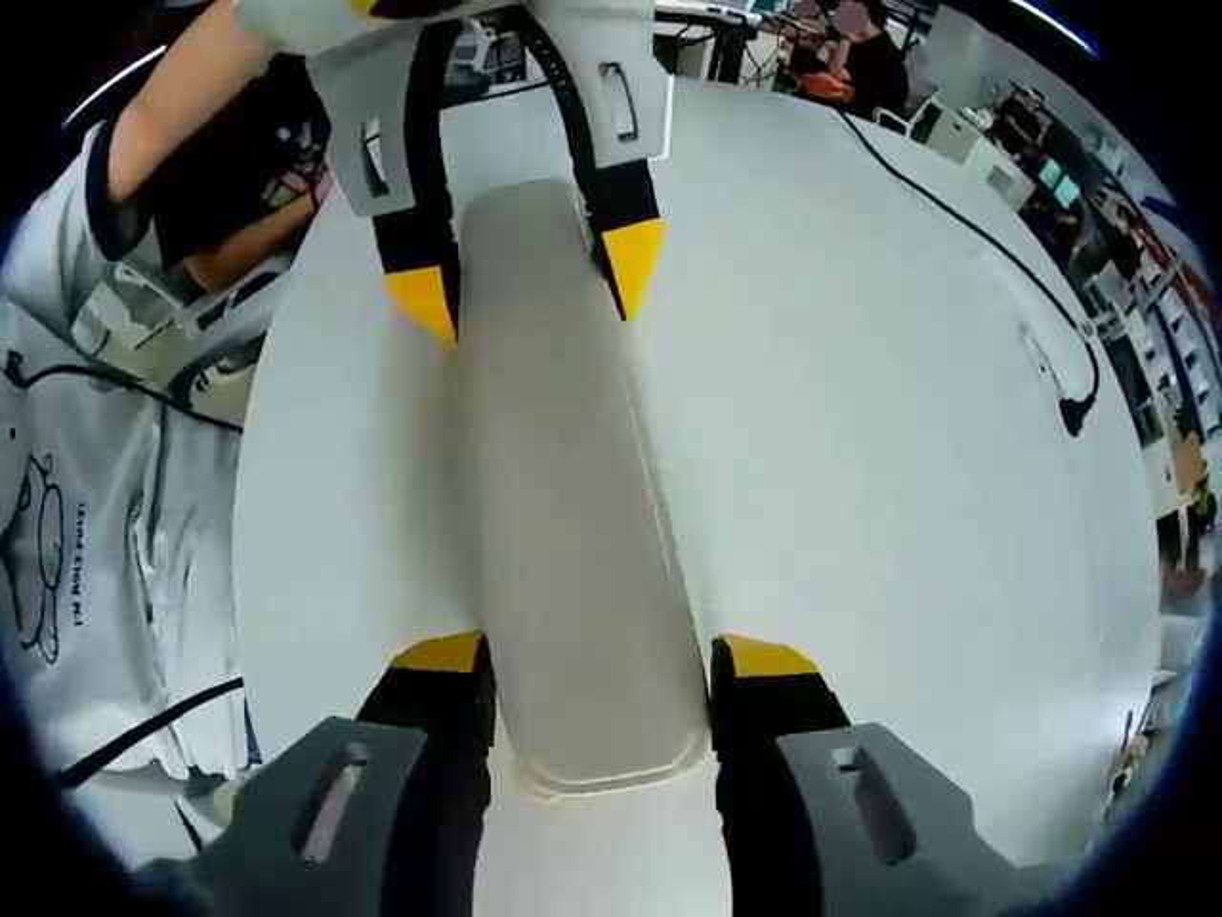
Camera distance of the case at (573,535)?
4.1 in
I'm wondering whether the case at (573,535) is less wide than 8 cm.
yes
